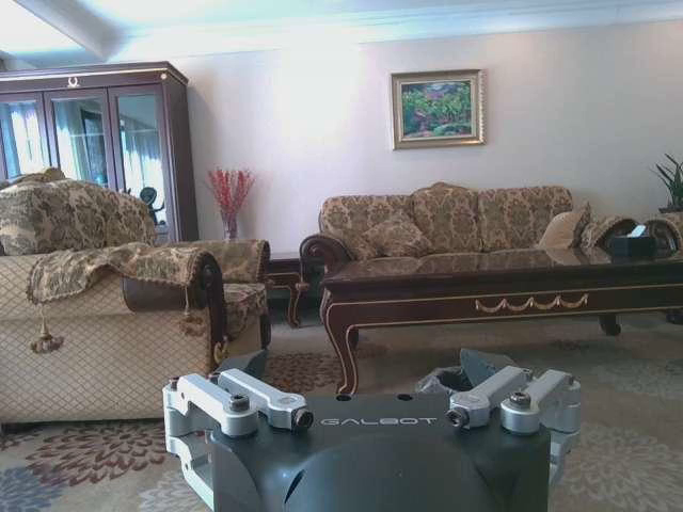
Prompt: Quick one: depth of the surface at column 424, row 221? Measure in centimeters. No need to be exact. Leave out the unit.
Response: 342

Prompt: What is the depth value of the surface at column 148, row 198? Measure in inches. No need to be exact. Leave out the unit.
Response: 134

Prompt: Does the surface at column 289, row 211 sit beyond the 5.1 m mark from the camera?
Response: No.

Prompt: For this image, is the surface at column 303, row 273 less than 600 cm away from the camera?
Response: Yes.

